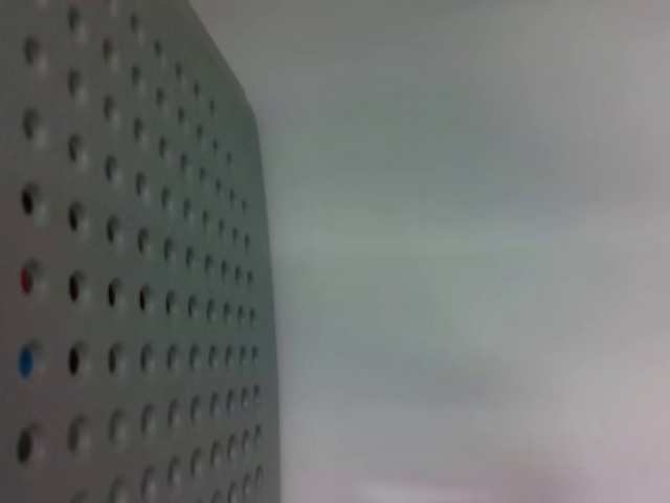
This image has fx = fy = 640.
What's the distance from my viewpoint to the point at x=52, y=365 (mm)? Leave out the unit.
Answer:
83
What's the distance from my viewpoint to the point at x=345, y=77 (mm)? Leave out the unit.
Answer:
211
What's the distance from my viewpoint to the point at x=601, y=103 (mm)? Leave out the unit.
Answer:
196
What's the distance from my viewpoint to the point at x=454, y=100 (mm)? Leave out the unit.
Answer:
204
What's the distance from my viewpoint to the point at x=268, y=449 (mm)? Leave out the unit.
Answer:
175
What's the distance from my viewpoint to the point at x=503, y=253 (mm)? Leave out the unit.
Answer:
195
